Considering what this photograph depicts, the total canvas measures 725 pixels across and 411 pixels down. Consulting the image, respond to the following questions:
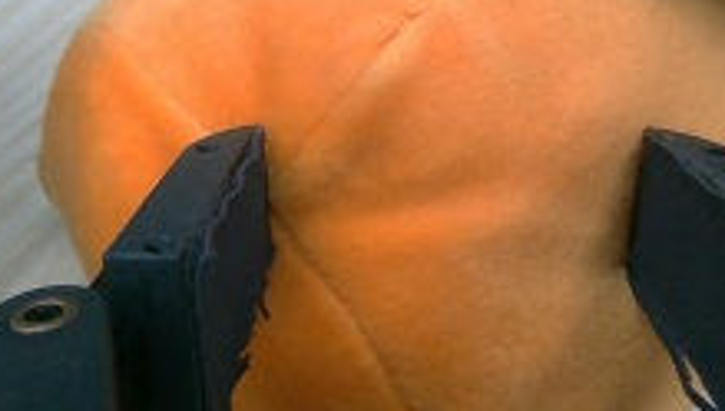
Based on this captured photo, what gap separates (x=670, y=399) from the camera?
0.363ft

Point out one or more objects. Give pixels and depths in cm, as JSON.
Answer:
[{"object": "ball", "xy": [435, 164], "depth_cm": 9.4}]

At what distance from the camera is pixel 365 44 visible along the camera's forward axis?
87mm

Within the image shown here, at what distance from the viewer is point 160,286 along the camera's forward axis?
6.7cm

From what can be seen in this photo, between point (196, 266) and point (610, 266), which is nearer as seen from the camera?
point (196, 266)

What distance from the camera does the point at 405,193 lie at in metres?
0.095

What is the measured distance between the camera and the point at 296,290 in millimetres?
90

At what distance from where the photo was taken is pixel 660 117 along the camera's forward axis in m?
0.091

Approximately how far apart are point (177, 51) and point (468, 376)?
0.202ft

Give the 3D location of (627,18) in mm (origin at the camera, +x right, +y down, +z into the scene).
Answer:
(37, -26, 98)

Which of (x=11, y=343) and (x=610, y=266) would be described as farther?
(x=610, y=266)

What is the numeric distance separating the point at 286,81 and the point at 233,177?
16mm

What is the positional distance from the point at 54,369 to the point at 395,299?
4.8 cm

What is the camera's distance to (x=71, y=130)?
9.9cm

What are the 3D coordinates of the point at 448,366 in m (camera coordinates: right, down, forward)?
(0.012, 0.021, 0.098)

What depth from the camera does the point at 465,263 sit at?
0.097 meters

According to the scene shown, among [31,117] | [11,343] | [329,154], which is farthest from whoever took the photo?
[31,117]
